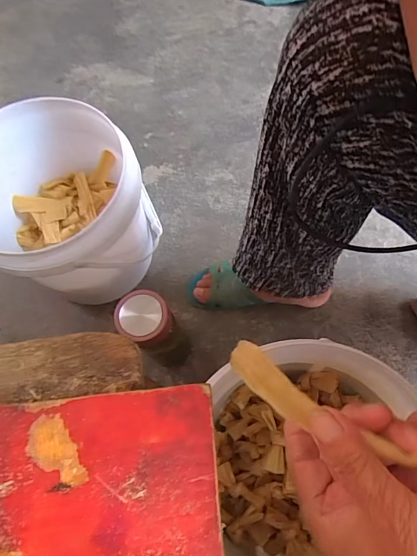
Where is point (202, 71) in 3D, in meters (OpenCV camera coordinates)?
(-0.011, -0.438, 0.890)

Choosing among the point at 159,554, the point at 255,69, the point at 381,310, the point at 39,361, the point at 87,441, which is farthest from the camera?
the point at 255,69

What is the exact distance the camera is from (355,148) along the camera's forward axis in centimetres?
31.6

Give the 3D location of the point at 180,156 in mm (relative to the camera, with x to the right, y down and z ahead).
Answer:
(-55, -238, 810)

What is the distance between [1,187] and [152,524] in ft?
2.021

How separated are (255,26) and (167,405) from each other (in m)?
0.990

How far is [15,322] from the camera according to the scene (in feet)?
2.282

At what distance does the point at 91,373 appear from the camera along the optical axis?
0.207 meters

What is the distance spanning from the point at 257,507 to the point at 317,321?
12.49 inches

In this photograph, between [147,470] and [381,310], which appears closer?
[147,470]

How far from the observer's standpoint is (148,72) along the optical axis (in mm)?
908

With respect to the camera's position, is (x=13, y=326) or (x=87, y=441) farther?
(x=13, y=326)

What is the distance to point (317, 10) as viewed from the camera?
11.06 inches

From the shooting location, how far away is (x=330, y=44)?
0.275 meters

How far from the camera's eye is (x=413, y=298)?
2.137 ft

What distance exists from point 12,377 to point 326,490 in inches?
7.13

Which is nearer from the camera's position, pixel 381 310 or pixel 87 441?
pixel 87 441

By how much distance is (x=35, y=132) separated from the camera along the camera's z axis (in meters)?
0.613

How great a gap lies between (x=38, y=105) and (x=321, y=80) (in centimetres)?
44.5

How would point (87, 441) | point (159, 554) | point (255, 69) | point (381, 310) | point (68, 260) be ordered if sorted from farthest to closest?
point (255, 69) > point (381, 310) > point (68, 260) > point (87, 441) > point (159, 554)

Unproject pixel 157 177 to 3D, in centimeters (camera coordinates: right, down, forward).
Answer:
(-10.0, -19.3, 79.5)

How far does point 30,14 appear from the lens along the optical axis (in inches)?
37.84

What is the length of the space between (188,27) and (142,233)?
1.880 ft
